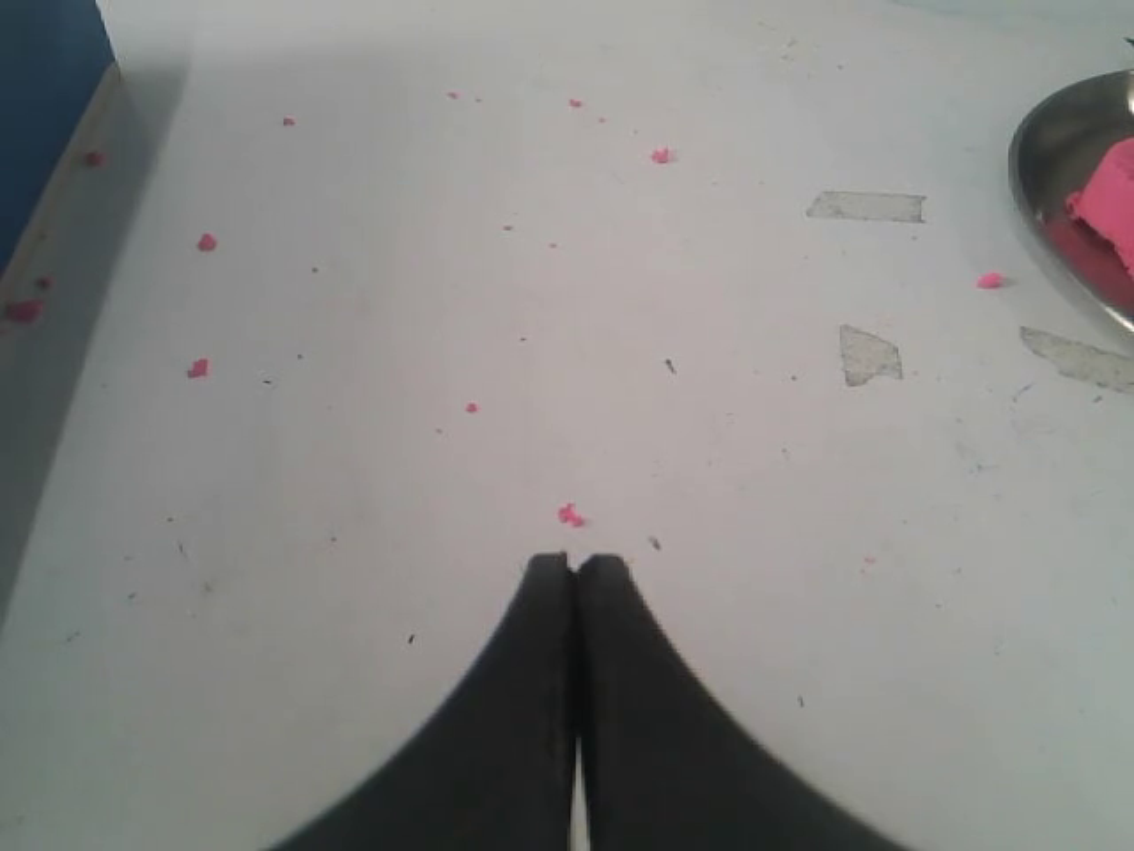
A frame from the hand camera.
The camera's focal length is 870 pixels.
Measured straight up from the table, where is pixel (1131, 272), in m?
0.018
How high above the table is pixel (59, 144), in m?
0.015
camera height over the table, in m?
0.213
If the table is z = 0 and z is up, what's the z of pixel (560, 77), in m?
0.000
